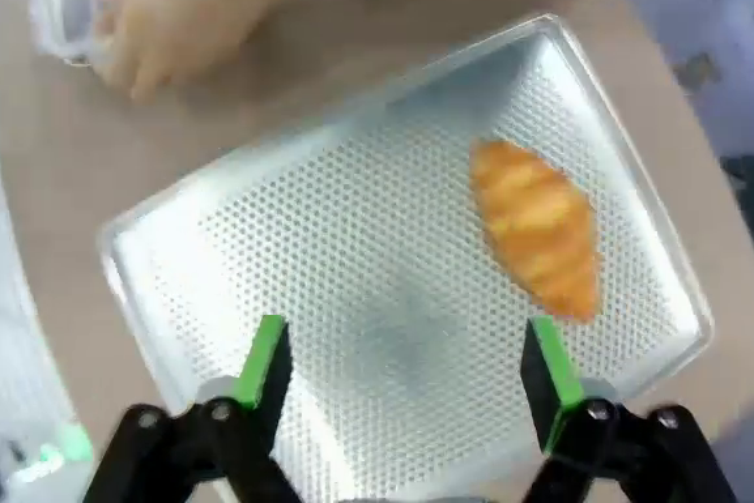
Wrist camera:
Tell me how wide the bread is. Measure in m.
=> 0.073 meters
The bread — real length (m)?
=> 0.126 meters
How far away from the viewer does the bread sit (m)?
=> 0.292 meters
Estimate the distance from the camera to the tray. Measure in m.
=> 0.335 meters
